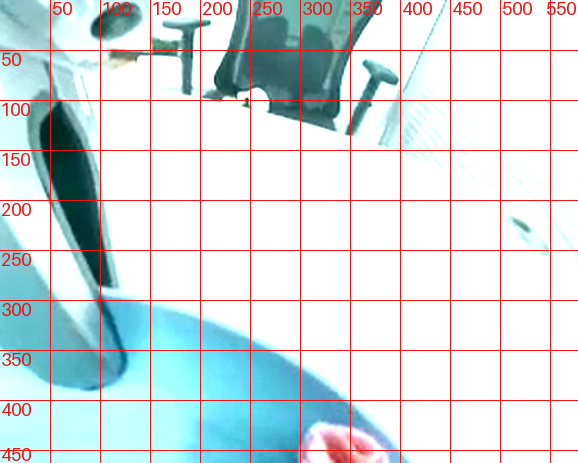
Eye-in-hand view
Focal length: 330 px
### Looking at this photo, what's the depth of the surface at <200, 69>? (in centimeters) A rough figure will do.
130

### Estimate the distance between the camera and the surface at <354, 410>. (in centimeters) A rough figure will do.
9

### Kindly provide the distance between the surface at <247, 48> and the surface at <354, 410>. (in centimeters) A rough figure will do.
129

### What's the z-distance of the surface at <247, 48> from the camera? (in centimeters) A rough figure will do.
116

